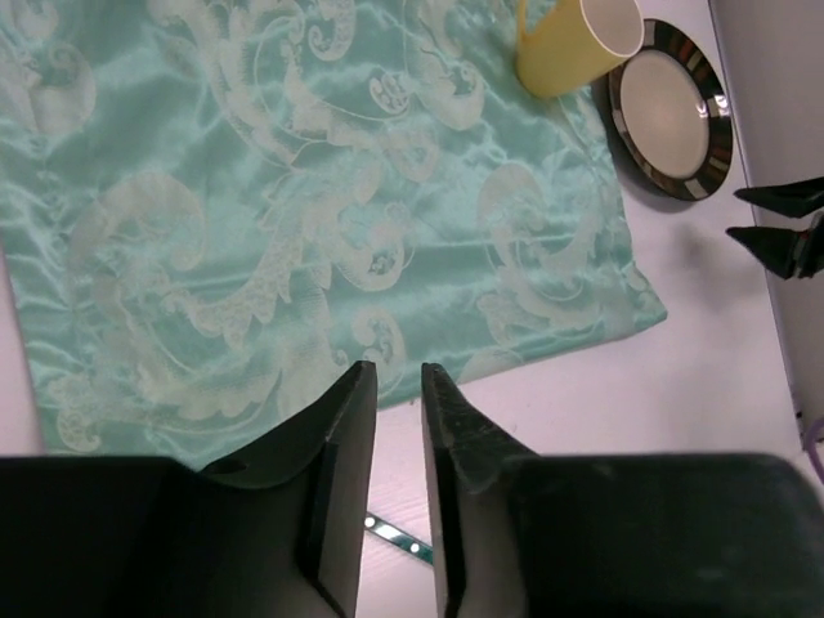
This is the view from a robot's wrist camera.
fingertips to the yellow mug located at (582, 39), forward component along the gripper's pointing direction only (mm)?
Close to 382 mm.
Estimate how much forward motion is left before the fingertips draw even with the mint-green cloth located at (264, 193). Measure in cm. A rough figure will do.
23 cm more.
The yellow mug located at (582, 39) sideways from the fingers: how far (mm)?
I'd say 154 mm to the right.
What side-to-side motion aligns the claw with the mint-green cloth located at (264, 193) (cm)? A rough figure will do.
That's 11 cm to the left.
